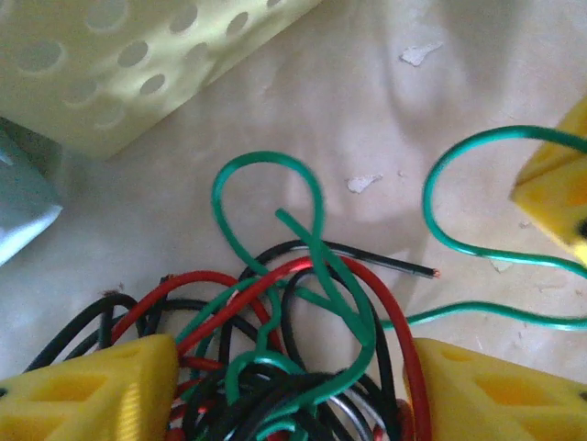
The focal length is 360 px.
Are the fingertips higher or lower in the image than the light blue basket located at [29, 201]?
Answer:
Lower.
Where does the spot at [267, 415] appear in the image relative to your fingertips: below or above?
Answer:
Below.
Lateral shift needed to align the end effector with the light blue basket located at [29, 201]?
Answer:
Left 2.7 in.
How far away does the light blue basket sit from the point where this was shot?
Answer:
~3.7 in.
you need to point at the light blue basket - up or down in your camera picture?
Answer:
Up.
